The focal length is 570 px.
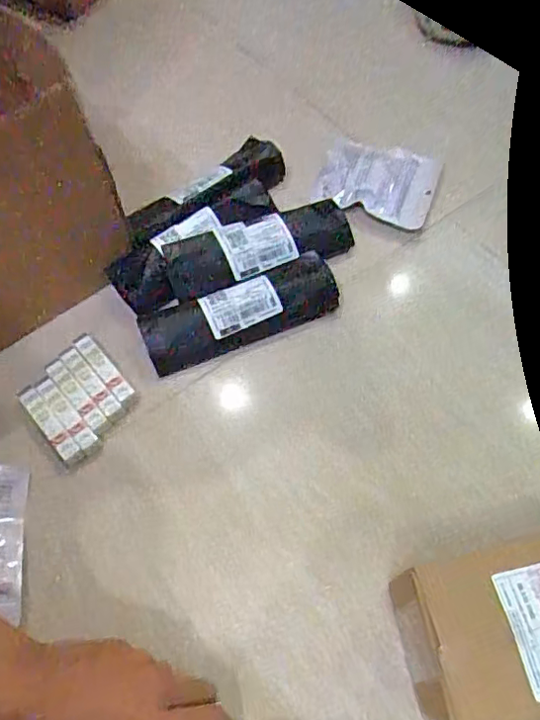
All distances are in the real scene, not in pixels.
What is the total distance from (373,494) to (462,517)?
79 mm

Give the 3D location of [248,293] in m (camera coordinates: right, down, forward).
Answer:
(-0.022, -0.068, 0.579)

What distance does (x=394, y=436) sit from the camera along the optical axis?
1.809 feet

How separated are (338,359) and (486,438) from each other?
161 mm

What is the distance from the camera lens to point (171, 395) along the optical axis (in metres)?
0.565

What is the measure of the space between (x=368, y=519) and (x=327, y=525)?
3.7cm

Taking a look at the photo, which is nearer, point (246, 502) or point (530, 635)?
point (530, 635)

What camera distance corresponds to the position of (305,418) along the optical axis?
0.560 meters

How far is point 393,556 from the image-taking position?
0.494 meters

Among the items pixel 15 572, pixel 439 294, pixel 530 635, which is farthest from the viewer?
pixel 439 294

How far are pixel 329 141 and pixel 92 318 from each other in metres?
0.348

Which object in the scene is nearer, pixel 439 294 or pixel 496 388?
pixel 496 388

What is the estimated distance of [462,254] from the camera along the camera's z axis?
62.2 cm

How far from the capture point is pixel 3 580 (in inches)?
18.91

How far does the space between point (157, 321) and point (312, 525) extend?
0.836 ft

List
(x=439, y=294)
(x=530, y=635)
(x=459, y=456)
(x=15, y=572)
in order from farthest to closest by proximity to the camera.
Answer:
(x=439, y=294) > (x=459, y=456) > (x=15, y=572) > (x=530, y=635)

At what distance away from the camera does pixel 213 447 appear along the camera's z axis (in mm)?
548

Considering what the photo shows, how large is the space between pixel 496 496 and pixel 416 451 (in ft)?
0.260

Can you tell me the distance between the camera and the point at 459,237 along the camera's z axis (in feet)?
2.069

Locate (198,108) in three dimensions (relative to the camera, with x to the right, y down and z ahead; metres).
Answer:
(-0.066, -0.231, 0.526)

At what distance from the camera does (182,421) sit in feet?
1.828

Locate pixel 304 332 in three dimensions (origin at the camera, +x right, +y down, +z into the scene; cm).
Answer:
(3.6, -2.9, 60.1)

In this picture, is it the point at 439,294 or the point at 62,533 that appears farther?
the point at 439,294
